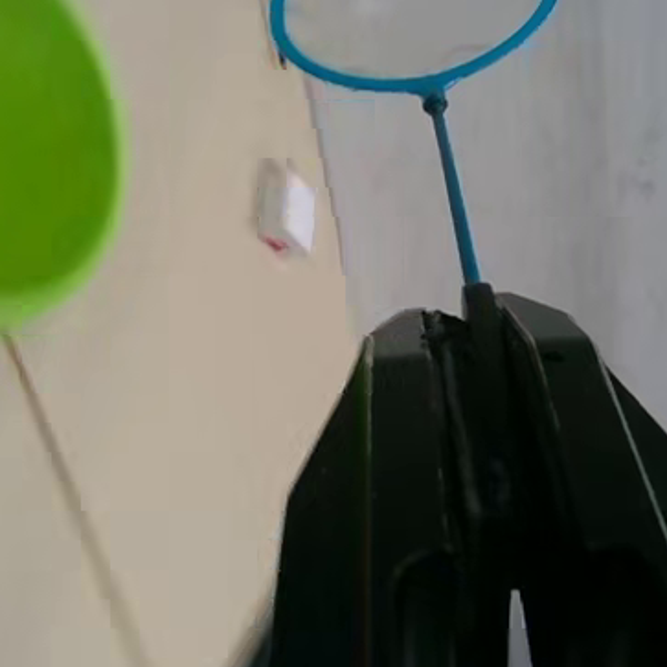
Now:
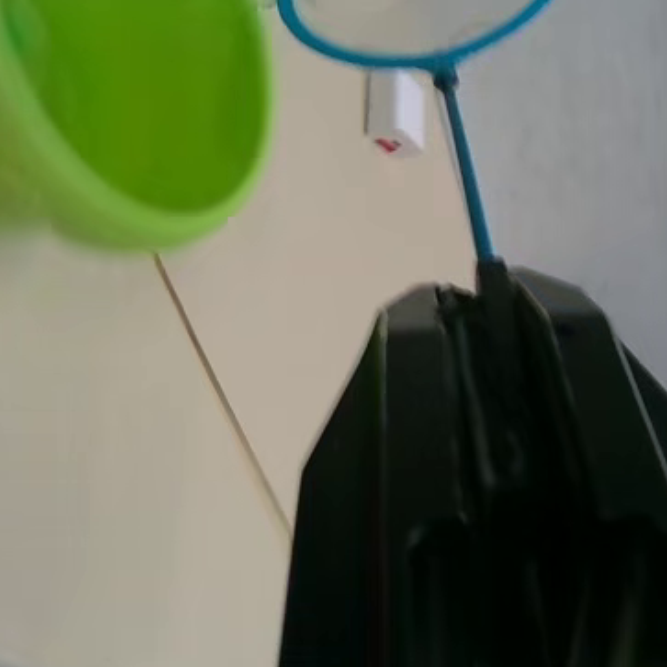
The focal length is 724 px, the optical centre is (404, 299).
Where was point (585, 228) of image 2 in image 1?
hidden
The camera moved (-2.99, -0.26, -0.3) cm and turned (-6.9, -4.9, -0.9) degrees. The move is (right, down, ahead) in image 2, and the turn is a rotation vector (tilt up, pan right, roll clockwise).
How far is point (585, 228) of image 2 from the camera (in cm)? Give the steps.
Same point in image 1: hidden, so can't triangulate
Estimated depth ≈ 65.2 cm
